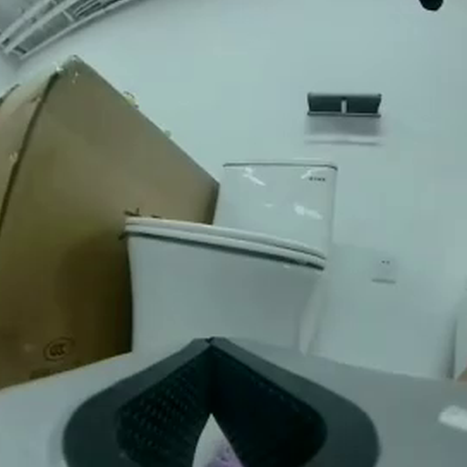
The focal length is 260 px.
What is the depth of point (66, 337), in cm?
39.7
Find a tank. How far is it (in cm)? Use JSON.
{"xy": [284, 200], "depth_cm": 73.2}
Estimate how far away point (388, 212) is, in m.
0.81
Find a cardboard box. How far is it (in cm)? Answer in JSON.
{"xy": [24, 291], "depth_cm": 33.3}
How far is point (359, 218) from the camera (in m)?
0.85
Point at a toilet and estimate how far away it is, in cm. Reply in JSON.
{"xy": [241, 275], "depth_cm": 31.2}
